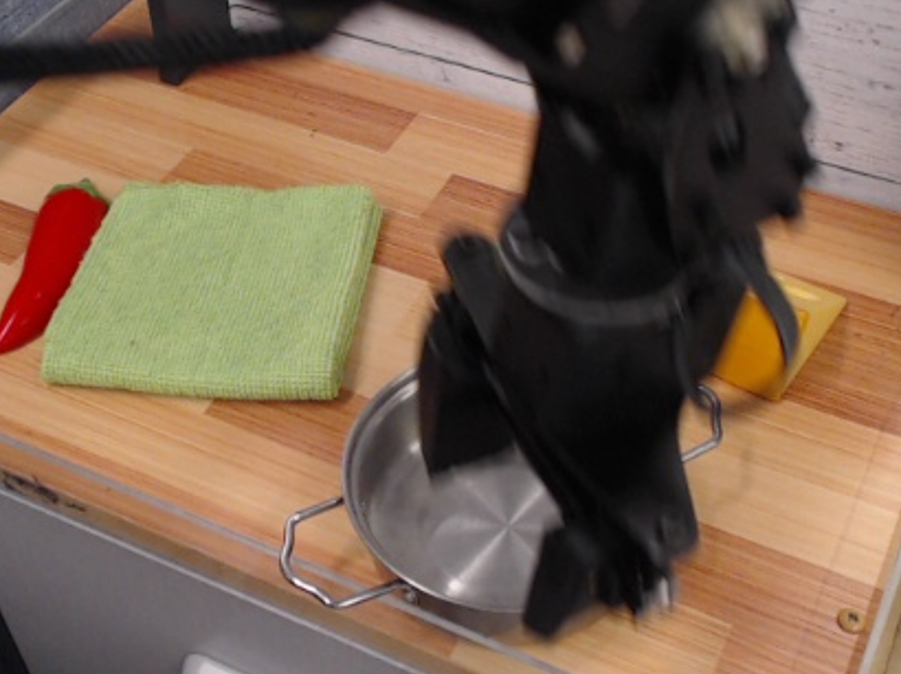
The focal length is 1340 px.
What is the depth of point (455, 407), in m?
0.342
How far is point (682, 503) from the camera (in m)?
0.284
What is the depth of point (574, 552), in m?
0.292
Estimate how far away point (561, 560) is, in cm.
29.8
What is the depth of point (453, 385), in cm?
33.4
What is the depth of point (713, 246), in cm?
25.4
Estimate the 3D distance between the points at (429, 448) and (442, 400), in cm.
2.7
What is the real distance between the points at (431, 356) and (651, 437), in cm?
6.5
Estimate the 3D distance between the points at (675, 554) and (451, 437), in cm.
9.1
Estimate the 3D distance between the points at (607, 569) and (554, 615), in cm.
2.4
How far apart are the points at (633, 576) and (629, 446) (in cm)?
2.8
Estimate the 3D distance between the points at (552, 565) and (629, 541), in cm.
2.2
